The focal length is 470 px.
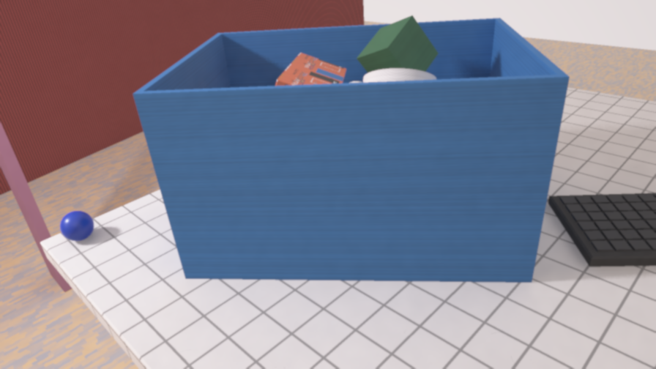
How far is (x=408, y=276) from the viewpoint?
0.50 meters

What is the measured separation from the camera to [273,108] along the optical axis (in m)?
0.42

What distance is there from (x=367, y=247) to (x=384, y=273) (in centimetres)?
3.9

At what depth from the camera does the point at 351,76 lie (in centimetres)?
65.9

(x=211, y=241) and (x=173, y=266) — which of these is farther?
(x=173, y=266)

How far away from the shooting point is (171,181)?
47.3cm

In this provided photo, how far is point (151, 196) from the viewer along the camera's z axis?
0.71m

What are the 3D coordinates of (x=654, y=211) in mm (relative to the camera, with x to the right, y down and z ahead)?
(389, 32, 558)

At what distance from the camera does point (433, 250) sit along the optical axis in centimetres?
48.4

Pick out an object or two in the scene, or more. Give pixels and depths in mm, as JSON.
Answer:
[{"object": "block", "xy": [398, 47], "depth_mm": 533}, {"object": "ball", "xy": [77, 225], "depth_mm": 599}]

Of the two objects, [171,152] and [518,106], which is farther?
[171,152]

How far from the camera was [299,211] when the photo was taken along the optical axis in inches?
18.75

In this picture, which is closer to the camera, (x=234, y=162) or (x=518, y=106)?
(x=518, y=106)

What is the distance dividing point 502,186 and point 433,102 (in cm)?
10.8

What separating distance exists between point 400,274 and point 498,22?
0.34m

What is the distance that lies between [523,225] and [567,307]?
0.09m

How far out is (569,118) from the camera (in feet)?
2.80

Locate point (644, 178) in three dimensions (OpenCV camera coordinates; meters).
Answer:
(0.444, -0.009, 0.657)
